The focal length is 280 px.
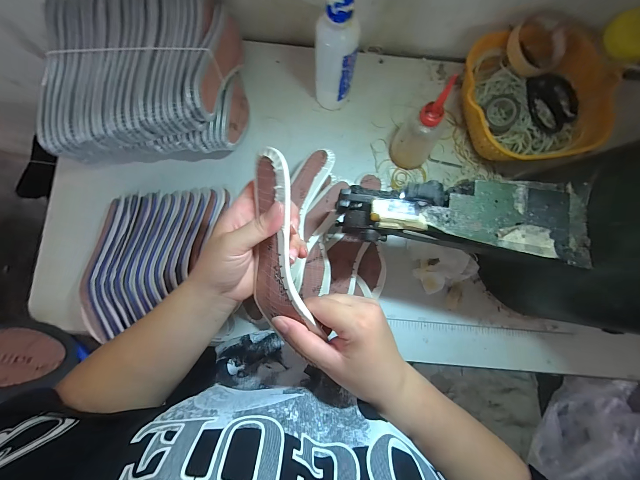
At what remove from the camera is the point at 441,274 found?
0.442 meters

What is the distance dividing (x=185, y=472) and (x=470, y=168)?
52.6cm

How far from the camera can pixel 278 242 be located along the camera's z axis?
25.2cm

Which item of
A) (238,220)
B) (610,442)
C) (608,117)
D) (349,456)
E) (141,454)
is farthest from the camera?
(610,442)

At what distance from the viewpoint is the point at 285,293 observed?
9.92 inches

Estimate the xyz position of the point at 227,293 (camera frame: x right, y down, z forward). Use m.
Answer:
(-0.090, 0.051, 0.268)

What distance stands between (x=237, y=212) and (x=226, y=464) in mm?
195

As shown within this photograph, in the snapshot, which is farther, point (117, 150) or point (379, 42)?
point (379, 42)

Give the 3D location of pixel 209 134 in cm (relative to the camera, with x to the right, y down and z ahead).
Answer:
(-15.9, -15.3, 40.1)

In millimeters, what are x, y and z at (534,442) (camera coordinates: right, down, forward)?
(838, 788, 1081)

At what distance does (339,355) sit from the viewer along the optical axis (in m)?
0.239

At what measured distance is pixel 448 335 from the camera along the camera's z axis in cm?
44.9

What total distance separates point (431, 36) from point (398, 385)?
1.716 ft

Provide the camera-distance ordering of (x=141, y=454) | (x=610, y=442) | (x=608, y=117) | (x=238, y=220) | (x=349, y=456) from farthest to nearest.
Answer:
(x=610, y=442)
(x=608, y=117)
(x=238, y=220)
(x=349, y=456)
(x=141, y=454)

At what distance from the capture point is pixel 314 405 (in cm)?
25.9

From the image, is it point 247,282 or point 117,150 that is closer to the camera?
point 247,282

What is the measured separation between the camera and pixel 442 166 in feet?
1.563

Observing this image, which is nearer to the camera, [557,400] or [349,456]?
[349,456]

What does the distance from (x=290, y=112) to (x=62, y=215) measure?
411 mm

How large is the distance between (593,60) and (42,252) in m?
0.898

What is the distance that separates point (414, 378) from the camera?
0.270 meters

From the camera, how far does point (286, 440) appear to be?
20.7 cm

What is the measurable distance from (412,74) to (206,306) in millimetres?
503
